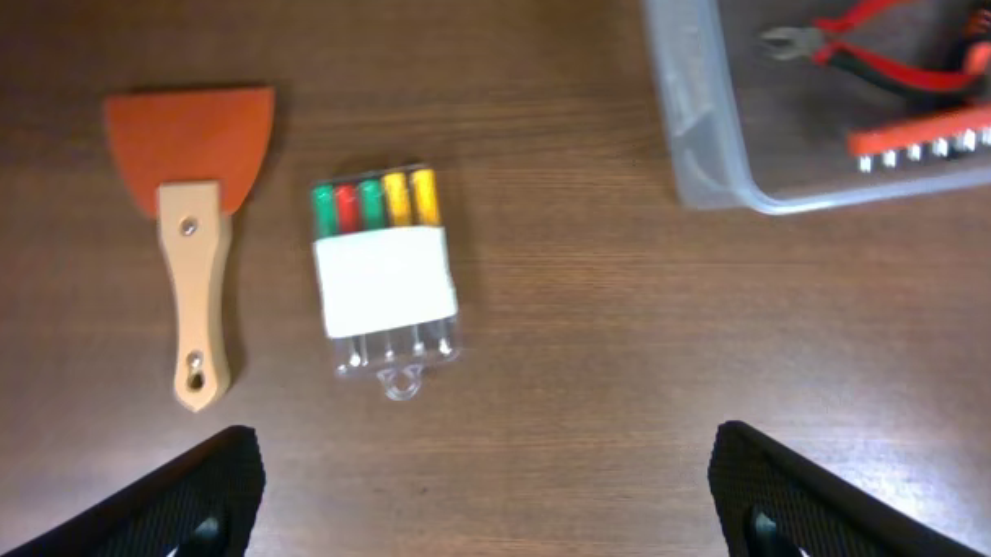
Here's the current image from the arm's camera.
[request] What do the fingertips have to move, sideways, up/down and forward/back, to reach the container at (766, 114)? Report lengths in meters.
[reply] Right by 0.162 metres, up by 0.016 metres, forward by 0.244 metres.
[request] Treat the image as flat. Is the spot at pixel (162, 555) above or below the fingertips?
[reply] Below.
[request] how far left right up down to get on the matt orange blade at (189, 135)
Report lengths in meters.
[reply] Left by 0.171 metres, up by 0.007 metres.
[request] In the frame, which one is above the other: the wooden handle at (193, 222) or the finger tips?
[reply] The wooden handle at (193, 222).
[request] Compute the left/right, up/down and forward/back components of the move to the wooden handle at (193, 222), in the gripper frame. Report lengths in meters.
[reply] Left by 0.168 metres, down by 0.037 metres, forward by 0.208 metres.
